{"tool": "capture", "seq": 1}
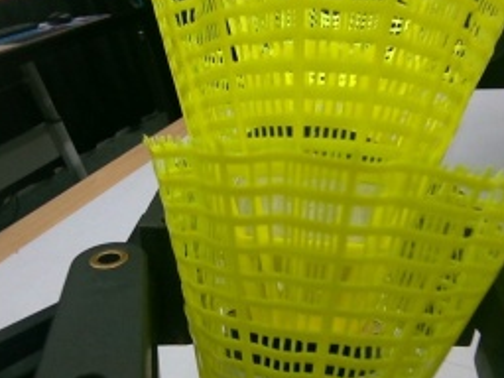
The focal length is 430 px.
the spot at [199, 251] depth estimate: 2.6 inches.
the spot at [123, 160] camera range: 22.7 inches.
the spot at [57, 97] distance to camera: 77.2 inches.
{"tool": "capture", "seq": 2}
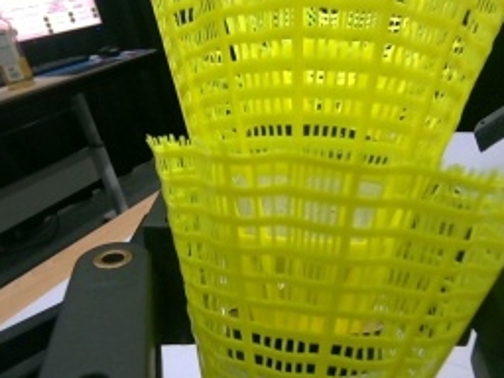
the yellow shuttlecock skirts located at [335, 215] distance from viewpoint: 2.3 inches.
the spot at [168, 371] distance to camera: 11.4 inches.
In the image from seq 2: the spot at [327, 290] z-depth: 2.5 inches.
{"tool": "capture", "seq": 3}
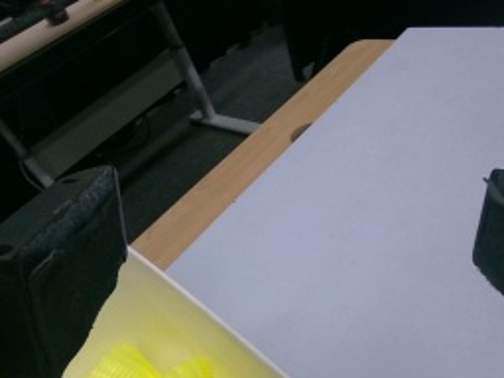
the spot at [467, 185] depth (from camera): 14.6 inches.
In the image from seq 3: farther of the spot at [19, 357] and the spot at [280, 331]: The spot at [280, 331].
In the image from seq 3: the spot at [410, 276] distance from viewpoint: 12.7 inches.
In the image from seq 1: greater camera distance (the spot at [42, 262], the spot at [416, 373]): The spot at [42, 262].
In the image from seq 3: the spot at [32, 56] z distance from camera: 39.2 inches.
